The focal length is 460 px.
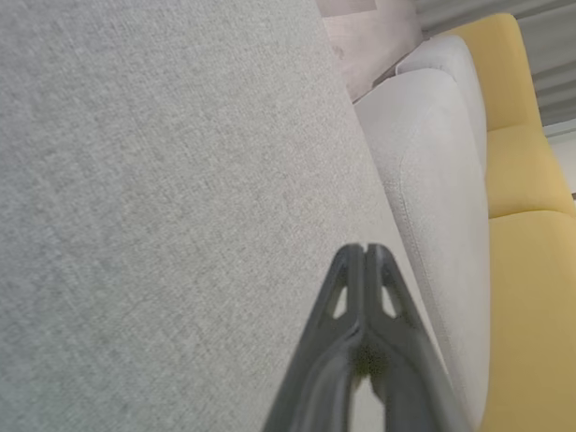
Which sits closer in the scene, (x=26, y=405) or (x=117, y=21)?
(x=26, y=405)

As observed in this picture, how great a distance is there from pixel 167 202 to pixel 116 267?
0.118ft

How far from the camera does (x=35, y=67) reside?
0.17 m

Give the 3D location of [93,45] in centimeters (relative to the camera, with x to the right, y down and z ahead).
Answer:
(-7.6, -6.8, 19.4)

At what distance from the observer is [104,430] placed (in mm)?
163

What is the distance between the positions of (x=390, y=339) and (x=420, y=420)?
1.6 centimetres

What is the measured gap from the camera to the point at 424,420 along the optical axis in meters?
0.06

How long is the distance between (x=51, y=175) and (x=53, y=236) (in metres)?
0.02

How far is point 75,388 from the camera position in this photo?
15.8cm

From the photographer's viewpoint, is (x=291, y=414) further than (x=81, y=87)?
No

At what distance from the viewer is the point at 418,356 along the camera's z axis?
69 mm

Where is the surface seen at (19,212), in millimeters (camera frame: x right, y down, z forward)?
(-85, -1, 159)

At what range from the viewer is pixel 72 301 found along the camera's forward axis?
166mm

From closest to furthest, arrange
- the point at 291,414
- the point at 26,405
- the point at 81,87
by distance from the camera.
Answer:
the point at 291,414 < the point at 26,405 < the point at 81,87

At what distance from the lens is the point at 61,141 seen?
17.7 cm

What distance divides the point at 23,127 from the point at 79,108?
24mm

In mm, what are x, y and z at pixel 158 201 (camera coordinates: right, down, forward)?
(-53, -6, 201)

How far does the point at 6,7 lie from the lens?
17.0cm

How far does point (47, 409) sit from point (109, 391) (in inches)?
0.87

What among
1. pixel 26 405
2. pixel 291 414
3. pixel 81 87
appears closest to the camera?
pixel 291 414

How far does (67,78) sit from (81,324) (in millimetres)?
91

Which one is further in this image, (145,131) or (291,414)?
(145,131)

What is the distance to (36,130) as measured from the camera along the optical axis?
6.71 inches
